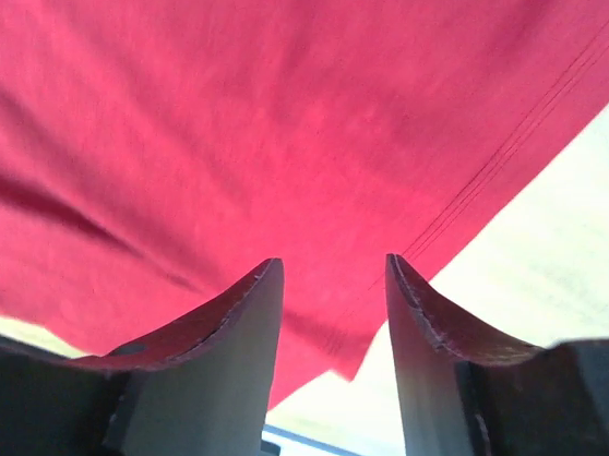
- gripper lateral delta to the red cloth at [216, 108]: Left by 51 millimeters
- remaining fingertip advance to the red cloth at [216, 108]: 71 millimeters
